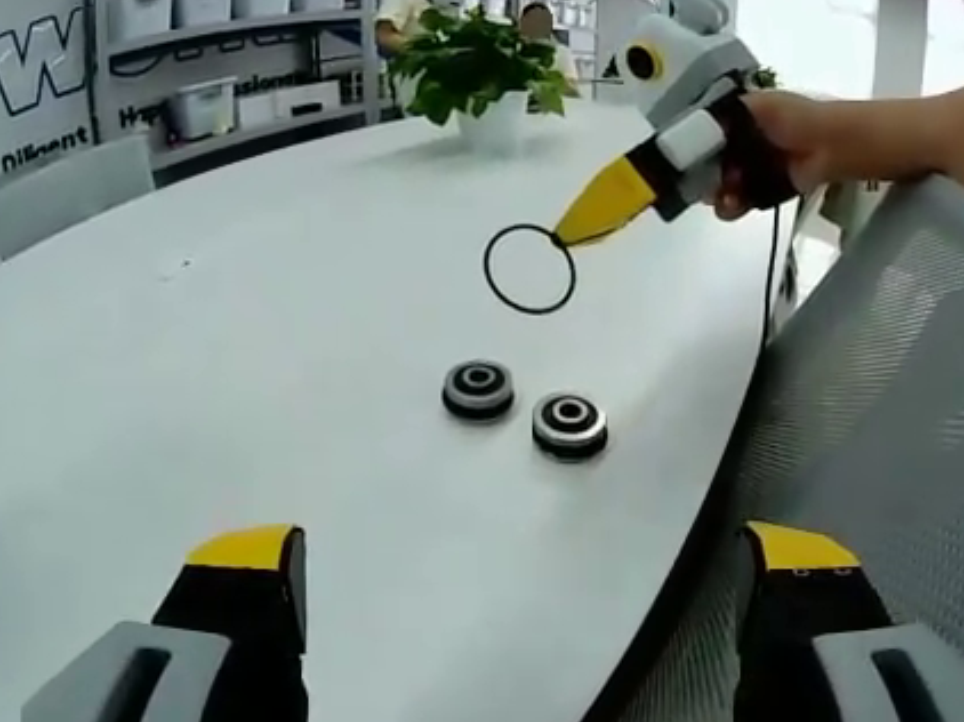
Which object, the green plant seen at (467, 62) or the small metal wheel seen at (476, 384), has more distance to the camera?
green plant
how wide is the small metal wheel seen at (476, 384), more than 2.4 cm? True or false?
True.
